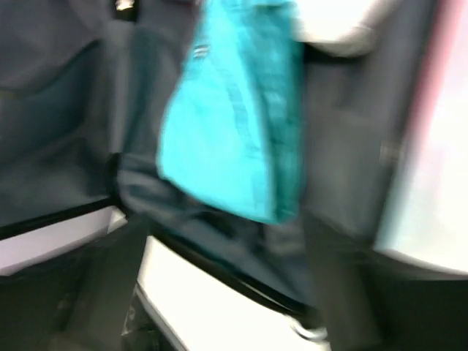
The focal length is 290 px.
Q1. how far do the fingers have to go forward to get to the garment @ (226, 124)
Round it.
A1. 16cm.

